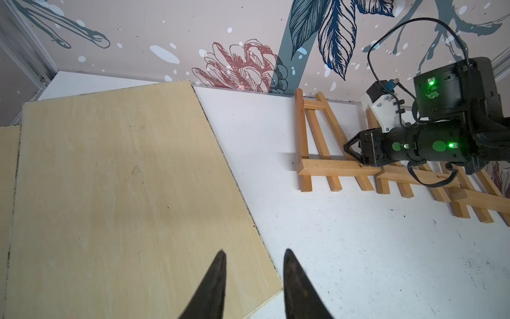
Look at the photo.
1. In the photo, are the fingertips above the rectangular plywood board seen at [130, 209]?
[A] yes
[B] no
B
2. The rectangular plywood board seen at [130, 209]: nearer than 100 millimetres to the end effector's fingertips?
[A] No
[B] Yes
A
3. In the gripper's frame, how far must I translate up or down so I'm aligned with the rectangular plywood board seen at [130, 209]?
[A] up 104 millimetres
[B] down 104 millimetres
B
